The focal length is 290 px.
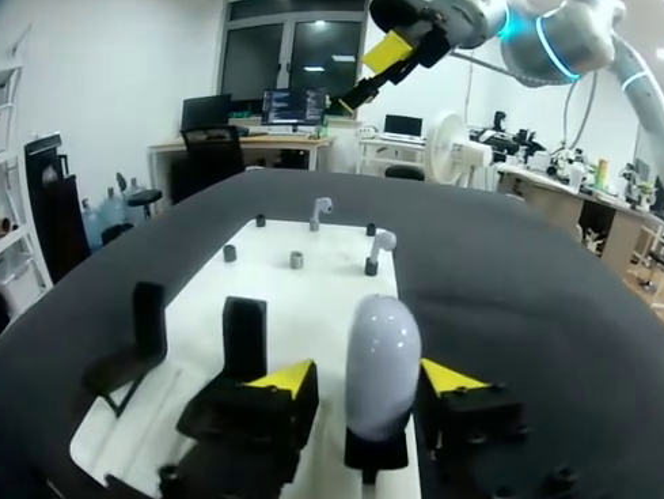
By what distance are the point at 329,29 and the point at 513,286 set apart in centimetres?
313.9

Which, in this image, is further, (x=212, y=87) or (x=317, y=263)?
(x=212, y=87)

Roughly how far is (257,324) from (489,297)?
0.184 m

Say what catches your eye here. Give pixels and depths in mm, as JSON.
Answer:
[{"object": "black stand", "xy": [376, 450], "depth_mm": 75}, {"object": "white board", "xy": [327, 297], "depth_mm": 197}]

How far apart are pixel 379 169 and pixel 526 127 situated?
1.599m

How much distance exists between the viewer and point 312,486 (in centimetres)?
8.0

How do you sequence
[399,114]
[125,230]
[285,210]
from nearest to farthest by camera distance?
[285,210] < [125,230] < [399,114]

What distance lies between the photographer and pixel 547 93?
1929 millimetres

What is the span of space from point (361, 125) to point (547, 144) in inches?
75.84

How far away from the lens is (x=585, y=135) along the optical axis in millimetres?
1877

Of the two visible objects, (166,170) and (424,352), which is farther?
(166,170)

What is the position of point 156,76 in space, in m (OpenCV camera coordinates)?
(-1.725, -1.620, 1.972)

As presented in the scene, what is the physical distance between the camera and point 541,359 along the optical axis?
139 mm

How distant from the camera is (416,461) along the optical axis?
9.0 cm

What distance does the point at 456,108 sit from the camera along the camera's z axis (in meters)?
2.363

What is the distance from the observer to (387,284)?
214mm

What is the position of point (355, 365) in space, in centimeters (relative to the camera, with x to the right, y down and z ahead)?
(0.6, 3.4, 8.0)

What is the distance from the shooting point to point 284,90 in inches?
86.35
